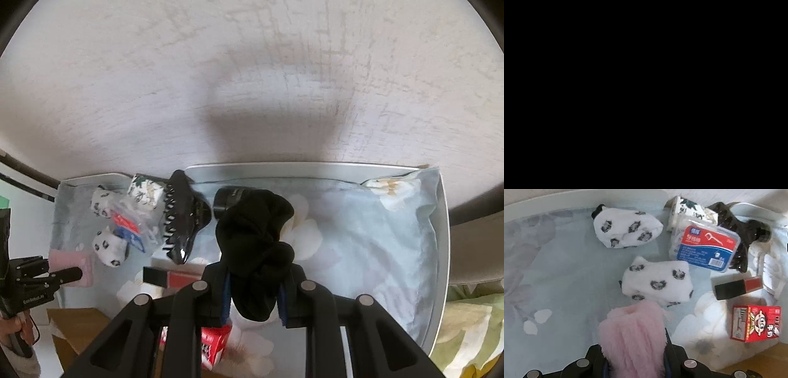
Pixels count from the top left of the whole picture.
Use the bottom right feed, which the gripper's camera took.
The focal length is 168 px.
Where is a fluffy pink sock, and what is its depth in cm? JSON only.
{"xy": [635, 349], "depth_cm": 9.2}
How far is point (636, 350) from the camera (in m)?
0.09
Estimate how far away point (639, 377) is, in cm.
9.0
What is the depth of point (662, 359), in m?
0.09
